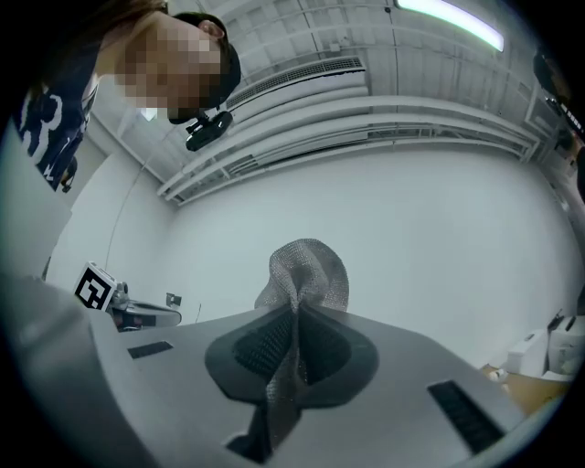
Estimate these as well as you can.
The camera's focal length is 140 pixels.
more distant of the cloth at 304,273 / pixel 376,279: pixel 376,279
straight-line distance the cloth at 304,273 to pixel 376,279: 0.80m
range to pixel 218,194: 2.00m
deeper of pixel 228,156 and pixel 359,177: pixel 228,156
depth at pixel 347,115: 1.05m
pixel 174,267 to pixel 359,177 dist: 2.53m
